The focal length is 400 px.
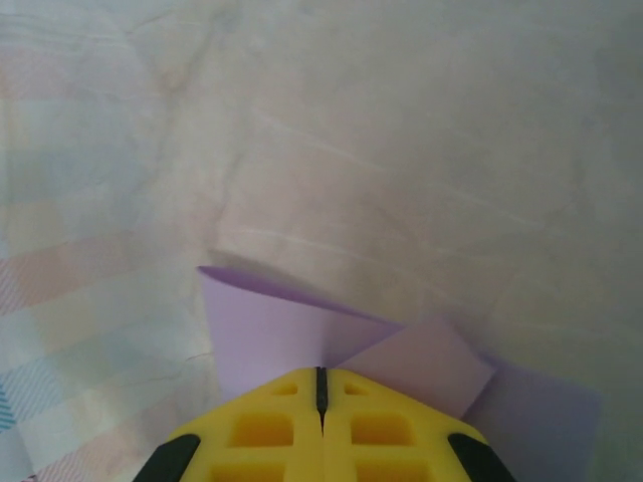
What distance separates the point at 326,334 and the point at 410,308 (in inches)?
0.94

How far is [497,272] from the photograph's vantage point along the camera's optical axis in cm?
6.3

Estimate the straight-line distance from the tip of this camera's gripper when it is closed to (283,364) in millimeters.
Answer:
17

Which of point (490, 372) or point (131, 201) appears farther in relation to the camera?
point (131, 201)

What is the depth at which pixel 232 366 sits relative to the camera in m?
0.125

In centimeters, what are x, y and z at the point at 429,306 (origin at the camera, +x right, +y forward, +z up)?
(2.1, 7.3, -1.2)

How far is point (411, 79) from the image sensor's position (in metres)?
0.064

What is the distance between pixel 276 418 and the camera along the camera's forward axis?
2.80 inches

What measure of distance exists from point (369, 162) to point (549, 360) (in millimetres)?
45

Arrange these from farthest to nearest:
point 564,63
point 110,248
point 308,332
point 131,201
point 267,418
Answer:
point 110,248 > point 131,201 > point 308,332 > point 267,418 > point 564,63

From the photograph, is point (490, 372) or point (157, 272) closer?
point (490, 372)

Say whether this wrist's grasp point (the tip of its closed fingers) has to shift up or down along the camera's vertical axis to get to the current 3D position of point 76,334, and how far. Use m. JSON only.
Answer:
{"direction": "down", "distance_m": 0.021}

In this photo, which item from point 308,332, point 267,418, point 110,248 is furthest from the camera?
point 110,248

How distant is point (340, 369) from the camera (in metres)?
0.091

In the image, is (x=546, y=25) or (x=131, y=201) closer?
(x=546, y=25)

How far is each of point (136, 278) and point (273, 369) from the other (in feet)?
0.259

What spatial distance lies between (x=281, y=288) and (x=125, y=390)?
154 millimetres

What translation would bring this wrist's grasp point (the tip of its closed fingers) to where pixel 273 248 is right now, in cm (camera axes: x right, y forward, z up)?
(-1.2, 0.5, 3.4)

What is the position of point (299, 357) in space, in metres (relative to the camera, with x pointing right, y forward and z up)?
(-0.004, 0.101, -0.029)

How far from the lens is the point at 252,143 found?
3.63 inches

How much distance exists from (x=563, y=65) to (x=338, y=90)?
36mm

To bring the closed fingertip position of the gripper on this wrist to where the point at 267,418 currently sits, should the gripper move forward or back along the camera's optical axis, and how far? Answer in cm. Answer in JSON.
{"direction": "back", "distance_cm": 2.2}

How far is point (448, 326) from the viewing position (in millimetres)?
72

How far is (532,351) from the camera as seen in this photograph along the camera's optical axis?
63mm

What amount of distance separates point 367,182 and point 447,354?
0.116 feet

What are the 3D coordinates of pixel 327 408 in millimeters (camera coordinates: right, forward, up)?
(2, 71, -30)

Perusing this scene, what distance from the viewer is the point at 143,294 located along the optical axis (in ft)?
0.514
